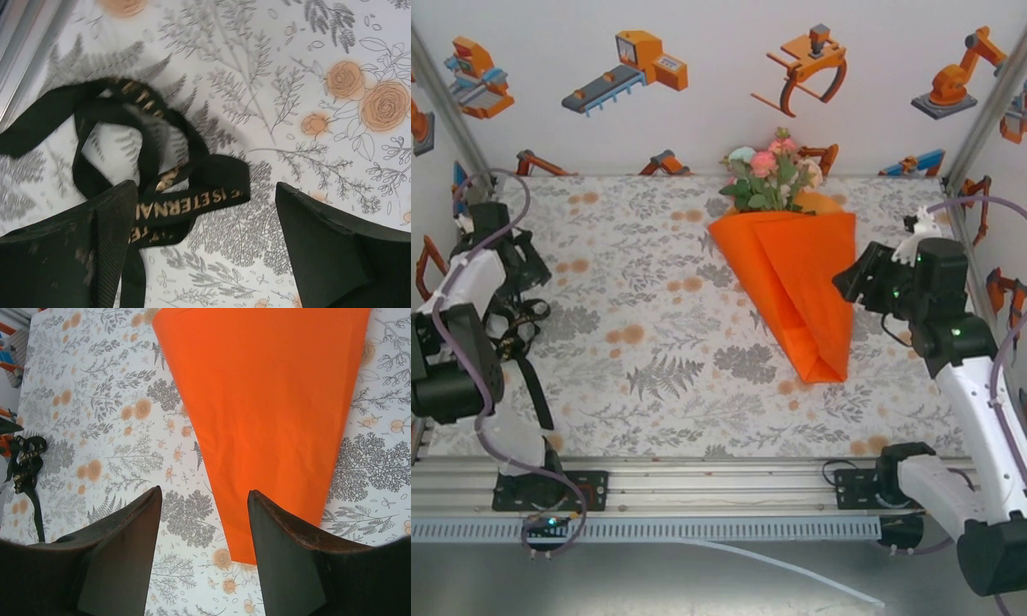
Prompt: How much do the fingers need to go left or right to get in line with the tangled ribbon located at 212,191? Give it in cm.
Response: right by 0.6

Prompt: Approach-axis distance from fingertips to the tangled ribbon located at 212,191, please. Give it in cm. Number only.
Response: 2.8

